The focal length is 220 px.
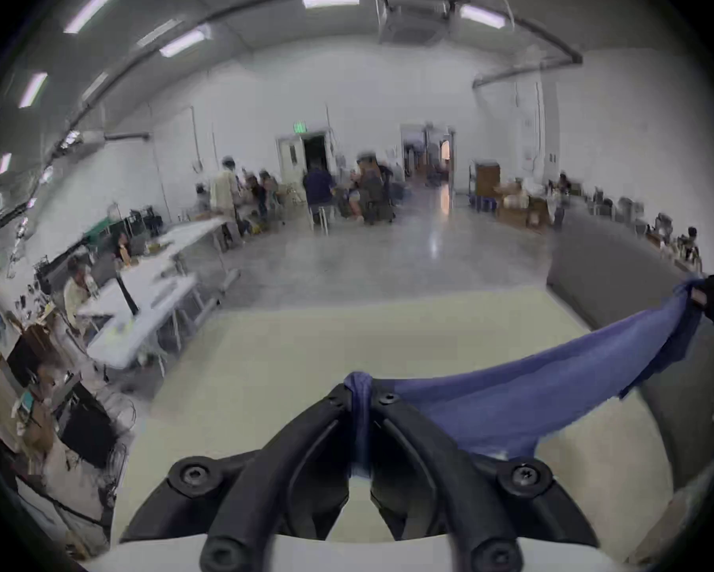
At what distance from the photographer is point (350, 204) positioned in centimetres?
364.4

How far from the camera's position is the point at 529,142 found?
15.523 ft

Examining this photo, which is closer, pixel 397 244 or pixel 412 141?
pixel 397 244

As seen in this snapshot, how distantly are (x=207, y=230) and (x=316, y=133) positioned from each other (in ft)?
16.487

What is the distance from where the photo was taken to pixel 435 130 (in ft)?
17.335

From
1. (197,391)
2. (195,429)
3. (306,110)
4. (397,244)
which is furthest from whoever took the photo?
(306,110)

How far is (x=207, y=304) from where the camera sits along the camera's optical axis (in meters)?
1.920

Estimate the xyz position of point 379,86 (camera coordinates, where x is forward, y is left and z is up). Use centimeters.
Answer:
(455.2, -62.0, 542.5)

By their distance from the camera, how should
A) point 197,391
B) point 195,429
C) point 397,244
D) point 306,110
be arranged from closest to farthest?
point 195,429 < point 197,391 < point 397,244 < point 306,110

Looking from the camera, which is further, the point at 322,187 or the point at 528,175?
the point at 528,175

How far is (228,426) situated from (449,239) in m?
3.263

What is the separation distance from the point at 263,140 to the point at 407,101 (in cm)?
417.9

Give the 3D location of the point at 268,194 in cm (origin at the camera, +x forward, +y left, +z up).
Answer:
(385.5, 168.8, 173.0)

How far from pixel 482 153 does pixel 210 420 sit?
26.491 ft

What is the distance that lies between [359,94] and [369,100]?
30.6 centimetres

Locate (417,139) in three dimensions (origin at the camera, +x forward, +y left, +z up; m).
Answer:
(5.469, -1.749, 4.217)

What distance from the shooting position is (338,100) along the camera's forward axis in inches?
186.51

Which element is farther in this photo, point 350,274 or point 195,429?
point 350,274

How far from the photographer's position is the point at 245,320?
3.347ft

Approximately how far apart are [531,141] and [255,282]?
27.035ft

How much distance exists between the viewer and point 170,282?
92.0 cm

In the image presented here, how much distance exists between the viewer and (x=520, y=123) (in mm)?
4719

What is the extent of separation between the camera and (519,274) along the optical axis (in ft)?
6.937
